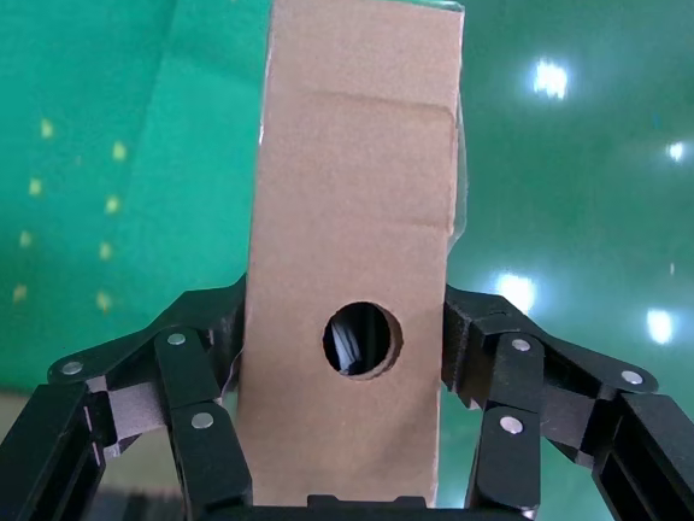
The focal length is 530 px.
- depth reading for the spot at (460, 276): 67.6 centimeters
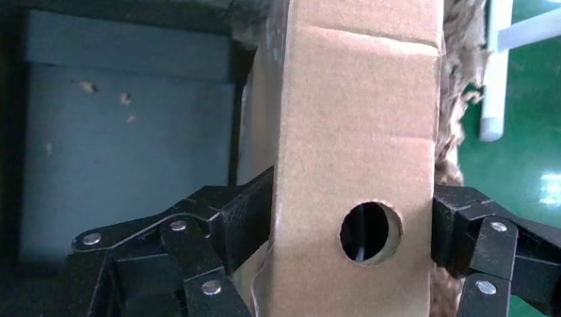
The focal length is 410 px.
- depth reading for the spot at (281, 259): 12.1 centimeters
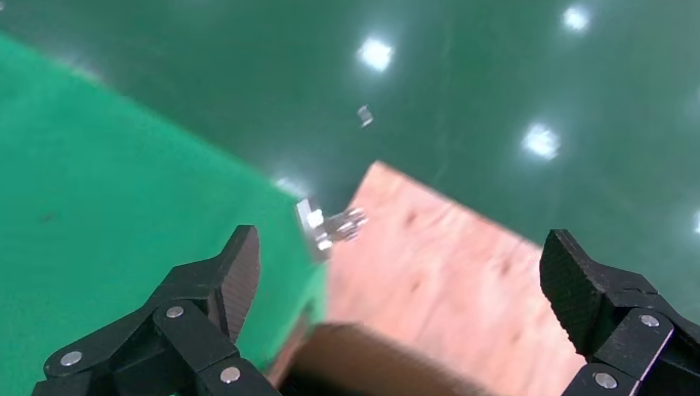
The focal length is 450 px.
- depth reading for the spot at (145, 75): 47.3 centimeters
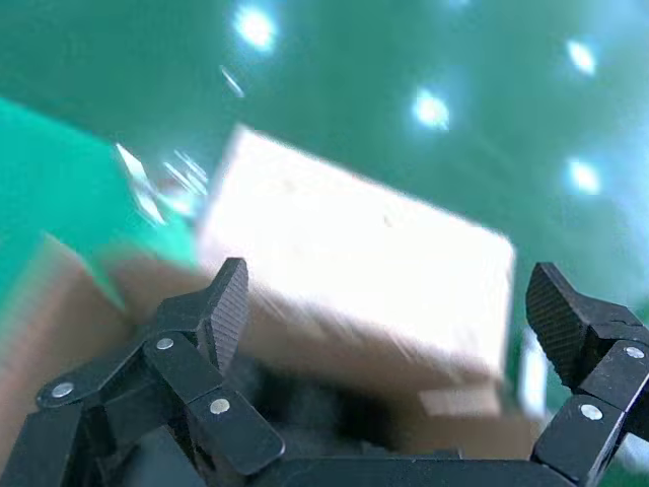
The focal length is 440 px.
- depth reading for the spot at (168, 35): 47.9 centimeters
